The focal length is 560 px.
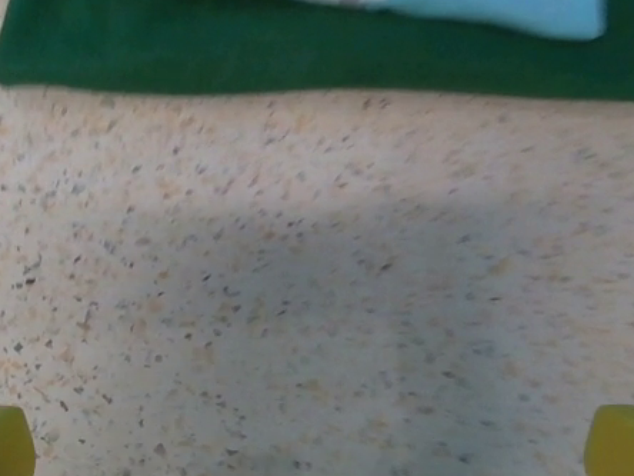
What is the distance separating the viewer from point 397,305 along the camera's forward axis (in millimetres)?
180

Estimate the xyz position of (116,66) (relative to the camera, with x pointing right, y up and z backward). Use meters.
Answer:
(-0.066, 0.057, -0.181)

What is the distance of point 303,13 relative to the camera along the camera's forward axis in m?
0.194

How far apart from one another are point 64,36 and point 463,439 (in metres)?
0.178

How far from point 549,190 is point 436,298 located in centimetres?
6.2

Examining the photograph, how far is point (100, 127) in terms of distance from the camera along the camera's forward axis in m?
0.192

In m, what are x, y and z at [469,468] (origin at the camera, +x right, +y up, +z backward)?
(0.044, -0.066, -0.163)

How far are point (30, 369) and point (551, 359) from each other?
0.519ft

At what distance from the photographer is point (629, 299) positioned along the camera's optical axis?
0.624 feet

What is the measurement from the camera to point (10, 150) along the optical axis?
0.607 feet

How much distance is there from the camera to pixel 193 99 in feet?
0.659

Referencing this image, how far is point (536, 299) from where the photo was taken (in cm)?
18.6

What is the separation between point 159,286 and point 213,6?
9.9 centimetres

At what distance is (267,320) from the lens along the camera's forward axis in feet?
0.567

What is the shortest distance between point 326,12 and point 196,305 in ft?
0.361

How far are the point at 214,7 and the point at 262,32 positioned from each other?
0.064 feet

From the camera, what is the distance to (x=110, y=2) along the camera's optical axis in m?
0.186

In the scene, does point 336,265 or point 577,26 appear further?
point 577,26

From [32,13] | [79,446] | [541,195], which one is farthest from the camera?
[541,195]

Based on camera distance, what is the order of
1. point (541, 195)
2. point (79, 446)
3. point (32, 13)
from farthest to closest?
point (541, 195), point (32, 13), point (79, 446)

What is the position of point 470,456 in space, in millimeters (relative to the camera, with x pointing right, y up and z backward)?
(45, -64, -165)

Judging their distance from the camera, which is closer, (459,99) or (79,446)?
(79,446)

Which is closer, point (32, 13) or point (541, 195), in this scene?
point (32, 13)
